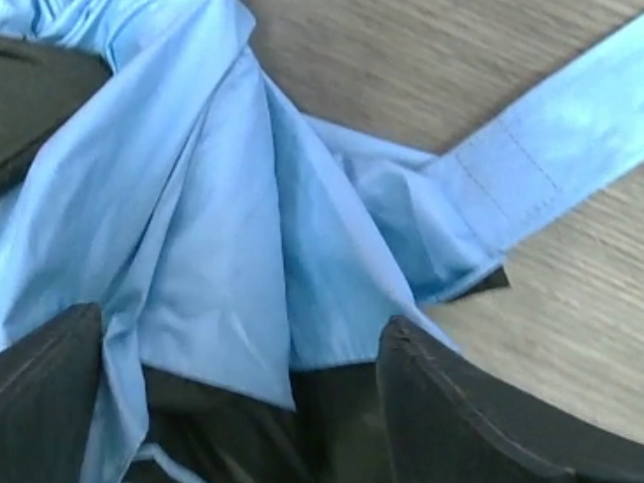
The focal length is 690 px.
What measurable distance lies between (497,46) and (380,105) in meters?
0.033

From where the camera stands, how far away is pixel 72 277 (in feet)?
0.453

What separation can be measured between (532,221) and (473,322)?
3.2cm

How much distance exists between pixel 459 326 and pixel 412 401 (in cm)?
7.6

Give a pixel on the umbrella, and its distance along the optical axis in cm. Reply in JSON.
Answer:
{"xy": [193, 193], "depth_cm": 15.1}

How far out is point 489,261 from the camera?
0.184 m

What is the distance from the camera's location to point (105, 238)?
0.468 ft

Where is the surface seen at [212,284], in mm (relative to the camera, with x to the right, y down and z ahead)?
(-25, 10, 151)

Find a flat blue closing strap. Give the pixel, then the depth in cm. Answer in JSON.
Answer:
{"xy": [630, 88], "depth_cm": 18.4}

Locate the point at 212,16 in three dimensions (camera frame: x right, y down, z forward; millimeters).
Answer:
(-24, -50, 151)

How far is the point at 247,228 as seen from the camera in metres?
0.154

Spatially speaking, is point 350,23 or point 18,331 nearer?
point 18,331

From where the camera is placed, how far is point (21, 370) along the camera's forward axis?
0.102m

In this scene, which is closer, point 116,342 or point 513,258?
point 116,342

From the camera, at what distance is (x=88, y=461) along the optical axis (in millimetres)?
136

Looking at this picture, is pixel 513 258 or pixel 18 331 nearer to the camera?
pixel 18 331

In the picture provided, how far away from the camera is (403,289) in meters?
0.161

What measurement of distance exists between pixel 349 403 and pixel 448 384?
6.6cm

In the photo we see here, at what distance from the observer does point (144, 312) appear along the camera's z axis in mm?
147
